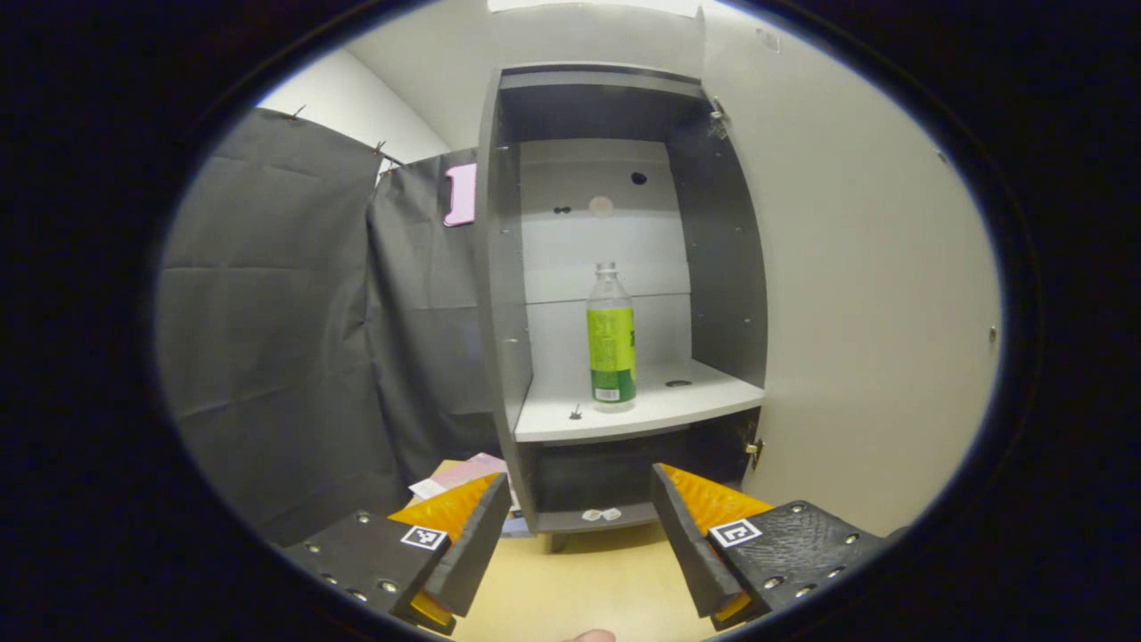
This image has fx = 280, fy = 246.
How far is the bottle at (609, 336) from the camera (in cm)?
36.9
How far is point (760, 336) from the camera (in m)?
0.377
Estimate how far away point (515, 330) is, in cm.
44.9
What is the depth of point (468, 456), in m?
0.933
